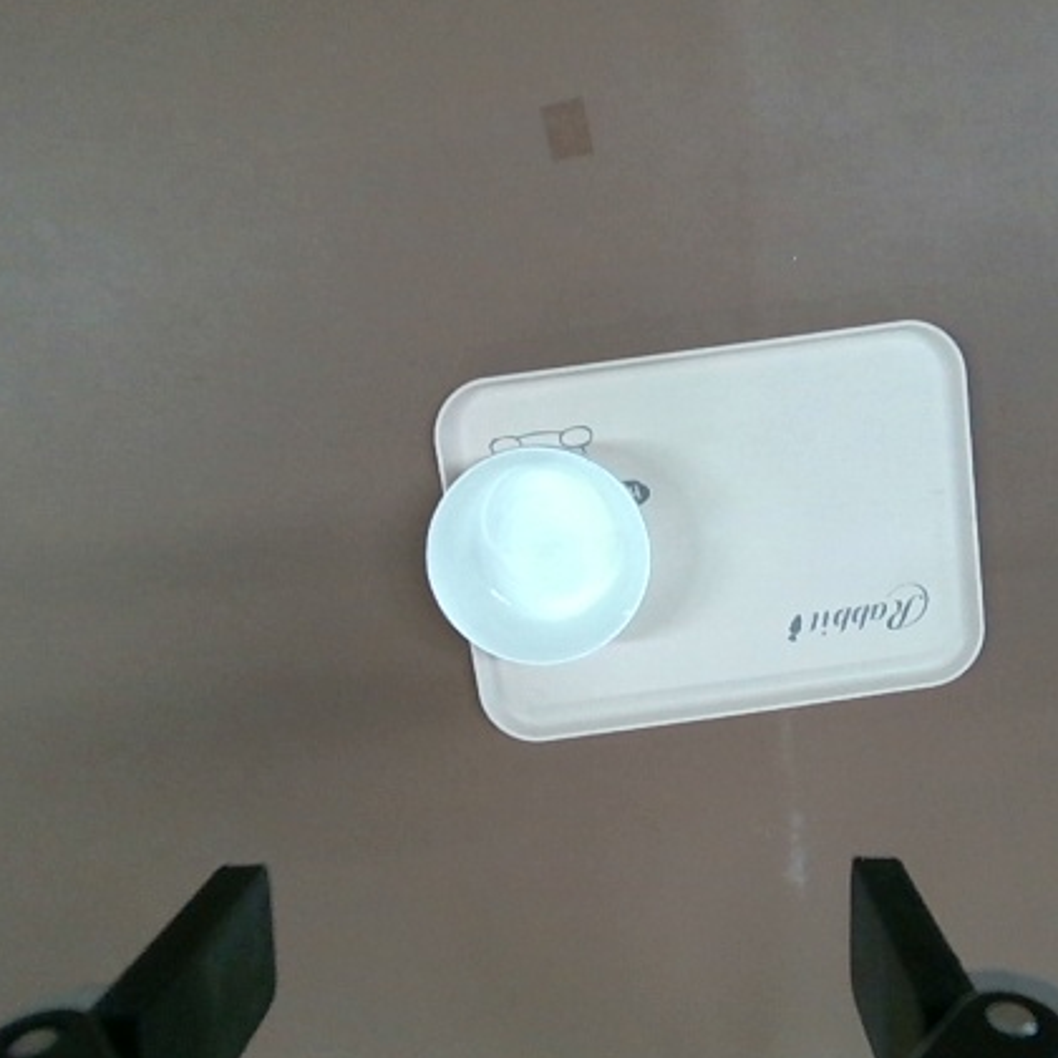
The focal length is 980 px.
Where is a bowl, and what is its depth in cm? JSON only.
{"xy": [540, 560], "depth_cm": 56.5}
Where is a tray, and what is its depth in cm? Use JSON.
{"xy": [822, 474], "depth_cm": 57.5}
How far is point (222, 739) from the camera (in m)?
0.598
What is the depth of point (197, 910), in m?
0.134
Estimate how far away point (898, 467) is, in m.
0.575
